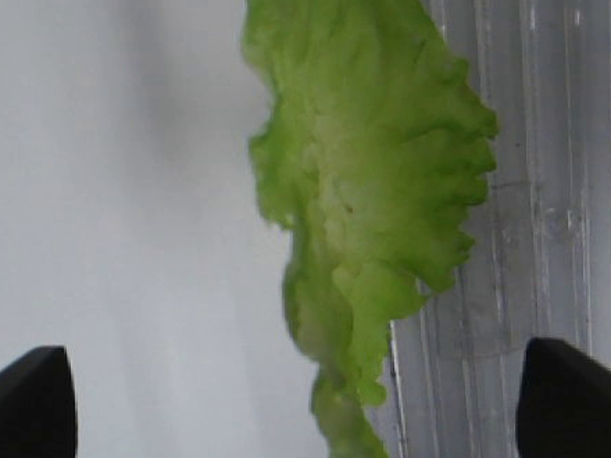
Calculate the gripper-frame translation, excluding approach, that aligns the gripper with the lettuce. Report lengths in cm. -> right: 2.1 / up: 2.4
Let me know the depth of the lettuce. Report lengths in cm. Digits only. -> 17.0
